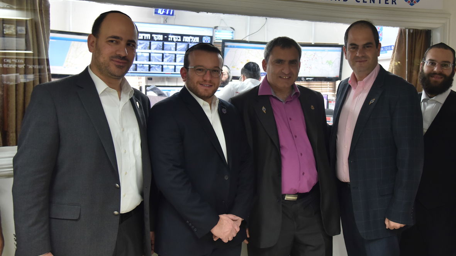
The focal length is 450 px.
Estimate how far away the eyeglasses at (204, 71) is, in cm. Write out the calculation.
Endpoints: (185, 68), (222, 72)
True span ~ 16.3 cm
Span in pixels = sqrt((222 - 185)**2 + (72 - 68)**2) = 37 px
Distance = focal length * true span / span in pixels = 450 * 16.3 / 37 = 198.2 cm
